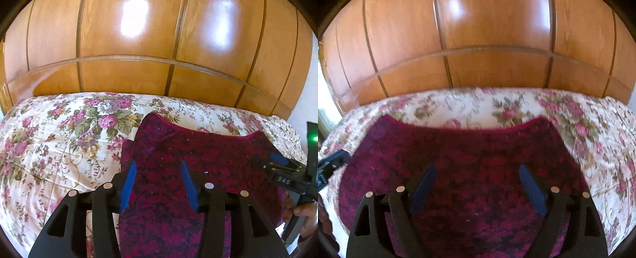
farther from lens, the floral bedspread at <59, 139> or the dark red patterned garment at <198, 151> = floral bedspread
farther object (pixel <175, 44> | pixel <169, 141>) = pixel <175, 44>
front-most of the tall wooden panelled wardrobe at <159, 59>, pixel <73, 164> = pixel <73, 164>
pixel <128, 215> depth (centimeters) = 10.3
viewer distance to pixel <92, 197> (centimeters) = 6.6
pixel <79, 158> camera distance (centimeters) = 22.1
